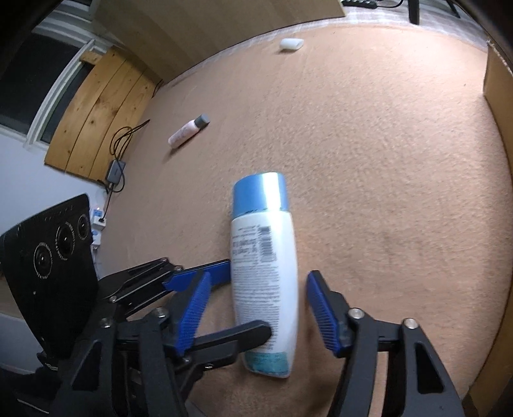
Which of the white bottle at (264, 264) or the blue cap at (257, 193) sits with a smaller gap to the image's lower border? the white bottle
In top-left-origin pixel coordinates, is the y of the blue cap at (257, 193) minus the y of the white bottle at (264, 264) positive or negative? negative
